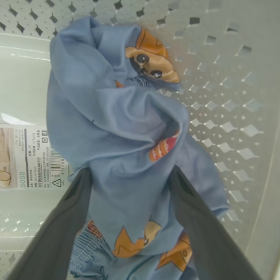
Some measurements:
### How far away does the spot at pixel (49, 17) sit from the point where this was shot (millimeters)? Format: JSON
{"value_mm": 116}

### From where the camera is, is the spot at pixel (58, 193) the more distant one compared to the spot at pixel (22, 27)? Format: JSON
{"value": true}

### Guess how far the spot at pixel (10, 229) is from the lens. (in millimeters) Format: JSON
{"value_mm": 167}

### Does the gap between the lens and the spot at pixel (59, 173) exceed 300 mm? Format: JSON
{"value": false}

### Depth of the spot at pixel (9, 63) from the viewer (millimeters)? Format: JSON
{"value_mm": 138}

